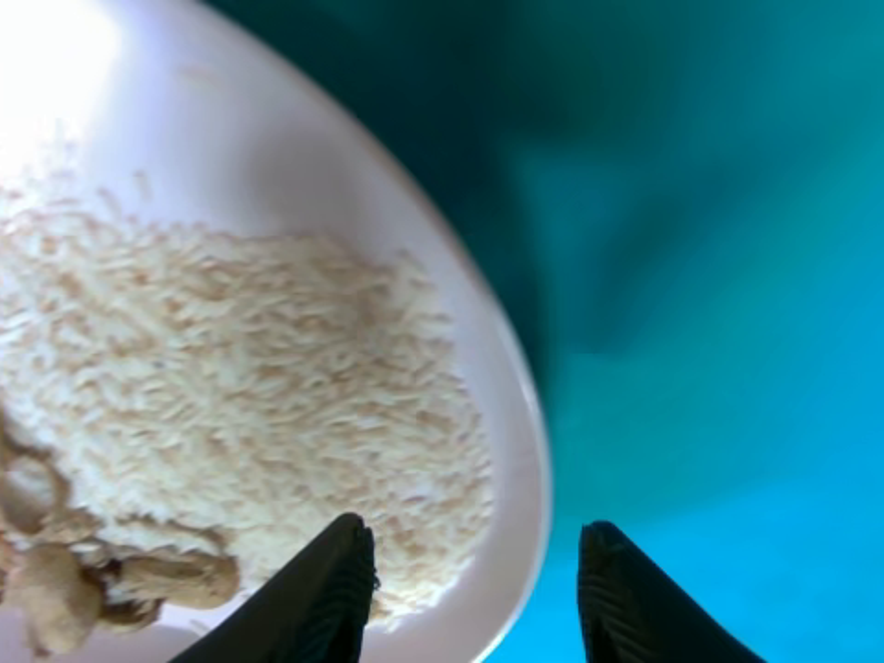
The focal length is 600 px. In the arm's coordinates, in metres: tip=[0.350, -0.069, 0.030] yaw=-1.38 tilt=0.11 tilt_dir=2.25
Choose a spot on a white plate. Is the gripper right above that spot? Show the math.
White plate: pixel (126, 93)
Spot straight below the gripper: (484, 446)
Offset right in the picture ≈ -0.056 m
Offset up in the picture ≈ 0.064 m
Picture right, in the arm's axes = (cos(yaw), sin(yaw)) = (cos(-1.38), sin(-1.38)) = (0.190, -0.982)
Picture up, in the arm's axes = (-sin(yaw), cos(yaw)) = (0.982, 0.190)
Move = offset right · picture right + offset up · picture up = -0.056 · (0.190, -0.982) + 0.064 · (0.982, 0.190) = (0.052, 0.067) m
Target = tip + move = (0.350, -0.069) + (0.052, 0.067) = (0.402, -0.002) m
Distance to move = √(0.052² + 0.067²) = 0.085 m
Lined up (within 0.02 m)? 0.085 ≥ 0.02, so no
